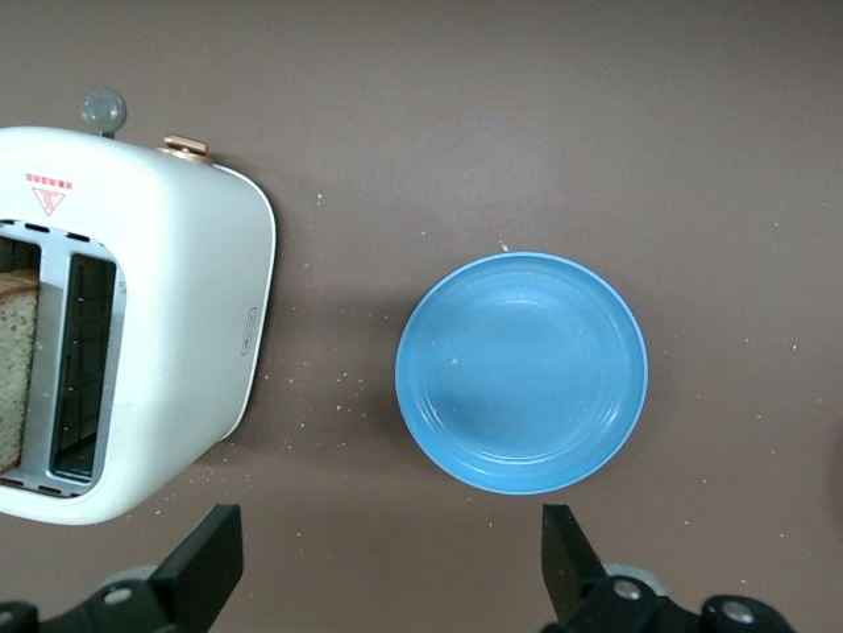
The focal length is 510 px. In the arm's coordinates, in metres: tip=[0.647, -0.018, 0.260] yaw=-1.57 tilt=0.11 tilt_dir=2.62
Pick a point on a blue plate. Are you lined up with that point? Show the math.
Blue plate: pixel (522, 363)
Where the gripper would land: (431, 340)
Error right in the picture ≈ 0.075 m
Error up in the picture ≈ -0.021 m
Picture right, in the arm's axes = (cos(yaw), sin(yaw)) = (cos(-1.57), sin(-1.57)) = (0.001, -1.000)
Picture up, in the arm's axes = (-sin(yaw), cos(yaw)) = (1.000, 0.001)
Move = error right × picture right + error up × picture up = 0.075 × (0.001, -1.000) + (-0.021) × (1.000, 0.001) = (-0.021, -0.075) m
Goal = tip + move = (0.647, -0.018) + (-0.021, -0.075) = (0.626, -0.093) m
Distance to move = √((-0.021)² + (-0.075)²) = 0.078 m
Lined up (within 0.02 m)? 0.078 ≥ 0.02, so no
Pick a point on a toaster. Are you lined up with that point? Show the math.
Toaster: pixel (148, 243)
Where the gripper would land: (431, 340)
Error right in the picture ≈ -0.140 m
Error up in the picture ≈ 0.086 m
Picture right, in the arm's axes = (cos(yaw), sin(yaw)) = (cos(-1.57), sin(-1.57)) = (0.001, -1.000)
Picture up, in the arm's axes = (-sin(yaw), cos(yaw)) = (1.000, 0.001)
Move = error right × picture right + error up × picture up = -0.140 × (0.001, -1.000) + 0.086 × (1.000, 0.001) = (0.086, 0.140) m
Goal = tip + move = (0.647, -0.018) + (0.086, 0.140) = (0.733, 0.122) m
Distance to move = √(0.086² + 0.140²) = 0.164 m
Lined up (within 0.02 m)? 0.164 ≥ 0.02, so no
